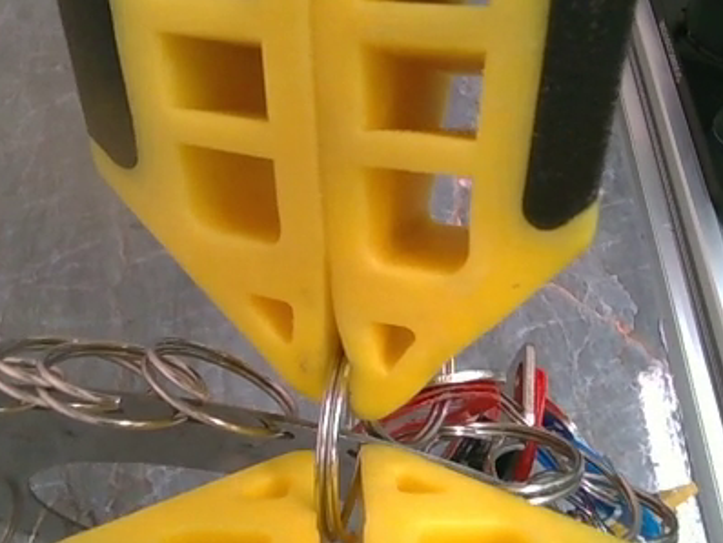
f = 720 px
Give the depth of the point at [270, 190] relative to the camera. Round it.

8 centimeters

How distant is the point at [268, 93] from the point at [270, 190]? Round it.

2 centimeters

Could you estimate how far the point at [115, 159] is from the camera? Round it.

7 centimeters

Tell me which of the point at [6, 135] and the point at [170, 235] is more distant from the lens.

The point at [6, 135]

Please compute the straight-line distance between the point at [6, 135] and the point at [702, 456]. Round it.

36 centimeters

